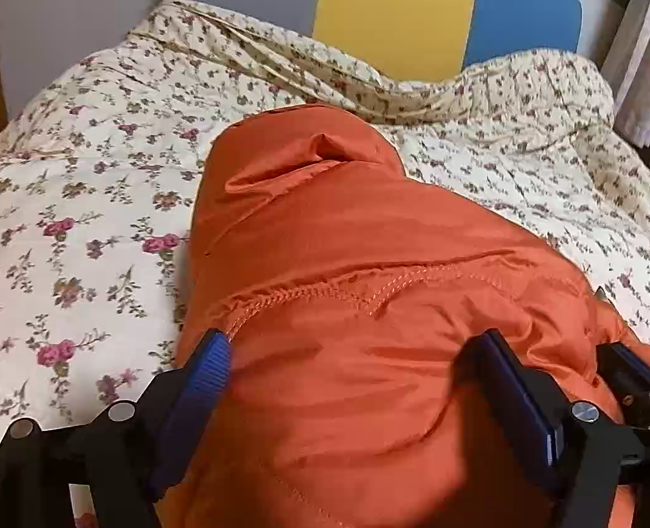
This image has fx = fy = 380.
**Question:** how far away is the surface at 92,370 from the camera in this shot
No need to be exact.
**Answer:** It's about 0.21m away.

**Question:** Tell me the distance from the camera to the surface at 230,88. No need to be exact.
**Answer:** 0.77m or so.

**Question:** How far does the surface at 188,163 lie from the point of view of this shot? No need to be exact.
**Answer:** I'd estimate 0.47m.

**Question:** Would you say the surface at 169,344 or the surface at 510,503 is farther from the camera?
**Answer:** The more distant is the surface at 169,344.

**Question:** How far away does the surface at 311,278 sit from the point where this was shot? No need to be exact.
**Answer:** About 0.12m.

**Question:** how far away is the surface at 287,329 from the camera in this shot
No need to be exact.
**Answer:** Around 0.11m.

